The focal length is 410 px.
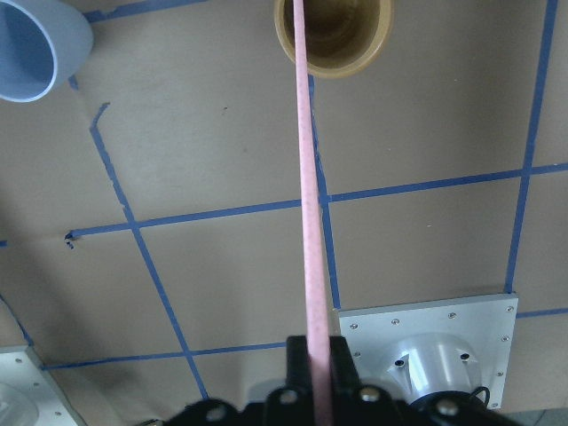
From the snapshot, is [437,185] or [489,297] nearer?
[437,185]

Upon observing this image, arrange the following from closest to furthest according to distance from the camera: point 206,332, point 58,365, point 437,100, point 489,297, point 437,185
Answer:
1. point 437,100
2. point 437,185
3. point 489,297
4. point 206,332
5. point 58,365

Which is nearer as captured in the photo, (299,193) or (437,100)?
(437,100)

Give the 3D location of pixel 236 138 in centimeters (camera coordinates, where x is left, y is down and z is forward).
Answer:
(5.5, -8.3, 46.2)

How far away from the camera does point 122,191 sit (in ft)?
1.638

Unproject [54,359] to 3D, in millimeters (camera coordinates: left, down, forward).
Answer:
(373, 237, 664)

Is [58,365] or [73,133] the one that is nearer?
[73,133]

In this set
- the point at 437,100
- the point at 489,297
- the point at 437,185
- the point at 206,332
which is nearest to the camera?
the point at 437,100

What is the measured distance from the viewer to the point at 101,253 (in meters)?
0.549

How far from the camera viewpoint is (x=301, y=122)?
20.8 cm

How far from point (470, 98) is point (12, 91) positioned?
0.434 m

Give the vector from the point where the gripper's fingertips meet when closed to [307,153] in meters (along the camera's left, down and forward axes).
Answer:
(0.001, -0.086, 0.038)

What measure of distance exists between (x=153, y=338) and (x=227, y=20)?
18.43 inches

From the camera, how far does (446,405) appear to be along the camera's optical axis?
0.104 metres

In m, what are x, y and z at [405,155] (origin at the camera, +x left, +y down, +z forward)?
(-0.136, -0.065, 0.470)

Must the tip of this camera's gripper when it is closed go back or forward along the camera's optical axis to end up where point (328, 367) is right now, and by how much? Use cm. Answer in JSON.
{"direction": "back", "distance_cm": 2.2}

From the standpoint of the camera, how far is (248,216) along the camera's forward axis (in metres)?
0.515

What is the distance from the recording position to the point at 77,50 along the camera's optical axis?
364 mm

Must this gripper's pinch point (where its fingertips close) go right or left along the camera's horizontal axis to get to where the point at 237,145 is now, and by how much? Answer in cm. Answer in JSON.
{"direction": "left", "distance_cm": 6.6}

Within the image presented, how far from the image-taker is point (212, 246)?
54.0cm

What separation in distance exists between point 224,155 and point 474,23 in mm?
289

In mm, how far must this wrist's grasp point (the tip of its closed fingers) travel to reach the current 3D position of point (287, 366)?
27

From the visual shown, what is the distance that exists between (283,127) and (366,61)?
17.1cm

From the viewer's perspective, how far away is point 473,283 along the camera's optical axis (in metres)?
0.566

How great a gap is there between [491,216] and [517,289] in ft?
0.447

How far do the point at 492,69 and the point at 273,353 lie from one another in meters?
0.488

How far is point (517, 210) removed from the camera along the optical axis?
1.657 feet
